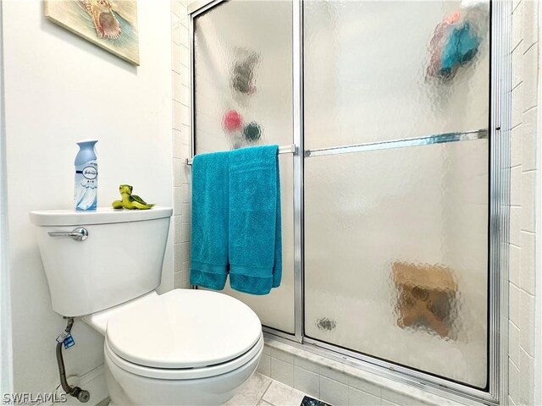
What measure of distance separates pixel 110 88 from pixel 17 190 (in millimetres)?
510

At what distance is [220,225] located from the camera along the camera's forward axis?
114 centimetres

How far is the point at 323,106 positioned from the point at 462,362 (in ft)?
3.42

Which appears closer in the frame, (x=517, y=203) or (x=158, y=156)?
(x=517, y=203)

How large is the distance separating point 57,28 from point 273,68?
0.80 meters

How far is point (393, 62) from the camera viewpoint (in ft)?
3.02

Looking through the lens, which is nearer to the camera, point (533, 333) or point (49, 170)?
point (533, 333)

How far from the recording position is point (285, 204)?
1124 mm

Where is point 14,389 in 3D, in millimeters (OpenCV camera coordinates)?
(-802, 584, 784)

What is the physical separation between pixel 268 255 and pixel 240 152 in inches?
17.7

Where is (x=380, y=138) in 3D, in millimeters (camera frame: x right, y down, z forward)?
(413, -244, 943)

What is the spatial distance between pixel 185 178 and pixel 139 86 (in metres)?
0.47

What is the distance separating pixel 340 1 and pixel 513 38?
607 mm

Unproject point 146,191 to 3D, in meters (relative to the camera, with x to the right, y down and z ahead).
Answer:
(-0.57, -0.05, 1.16)

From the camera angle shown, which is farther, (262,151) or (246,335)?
(262,151)

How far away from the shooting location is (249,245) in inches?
41.1

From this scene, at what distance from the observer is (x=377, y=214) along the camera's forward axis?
957 millimetres

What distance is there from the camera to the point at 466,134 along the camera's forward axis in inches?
32.3

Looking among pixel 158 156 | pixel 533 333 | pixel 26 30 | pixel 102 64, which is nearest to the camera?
pixel 533 333

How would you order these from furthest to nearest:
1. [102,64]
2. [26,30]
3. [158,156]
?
[158,156]
[102,64]
[26,30]

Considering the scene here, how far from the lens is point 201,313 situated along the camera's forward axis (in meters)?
0.72

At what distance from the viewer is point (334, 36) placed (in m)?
1.01

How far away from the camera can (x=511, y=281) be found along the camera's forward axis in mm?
736
